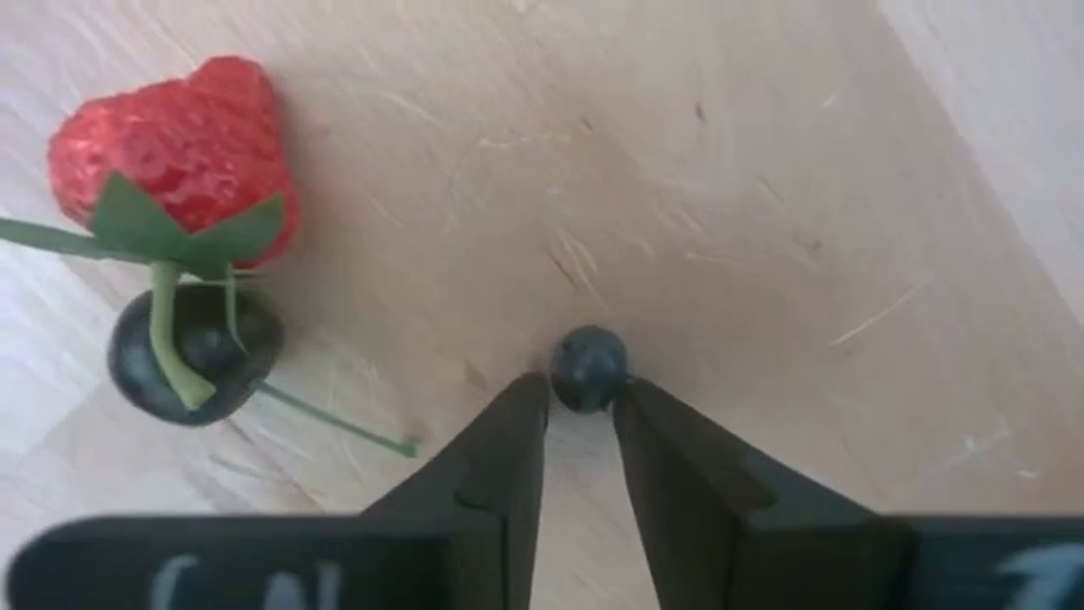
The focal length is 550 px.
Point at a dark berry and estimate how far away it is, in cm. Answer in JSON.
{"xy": [195, 349], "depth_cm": 8.4}
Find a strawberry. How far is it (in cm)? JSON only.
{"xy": [178, 143], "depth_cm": 7.7}
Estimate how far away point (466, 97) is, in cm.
9.8
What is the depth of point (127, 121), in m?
0.074
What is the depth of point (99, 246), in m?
0.077
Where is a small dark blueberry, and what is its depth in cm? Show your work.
Pixel: (588, 368)
Edges: (585, 326), (592, 412)
Size in pixels = √((592 − 585)² + (412 − 326)²) = 86 px
Actual size ≈ 1.6 cm
Depth = focal length × actual size / size in pixels = 550 × 1.6 / 86 = 10.2 cm
